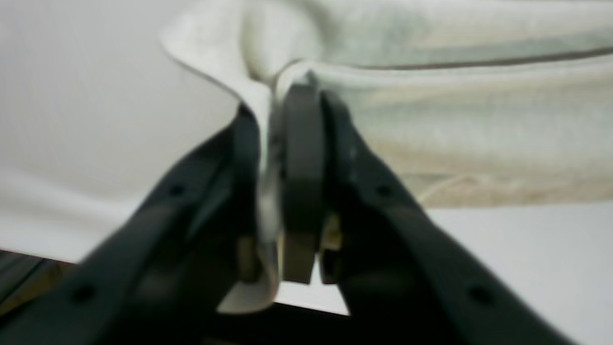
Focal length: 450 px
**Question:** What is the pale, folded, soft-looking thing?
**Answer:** It is a piece of fabric.

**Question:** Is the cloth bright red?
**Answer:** No, it's pale, whitish-green.

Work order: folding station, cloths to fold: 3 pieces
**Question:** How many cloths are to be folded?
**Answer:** The work order lists 3 pieces to fold.

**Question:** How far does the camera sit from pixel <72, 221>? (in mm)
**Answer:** 226 mm

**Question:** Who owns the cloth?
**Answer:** The photo can't tell me who owns it.

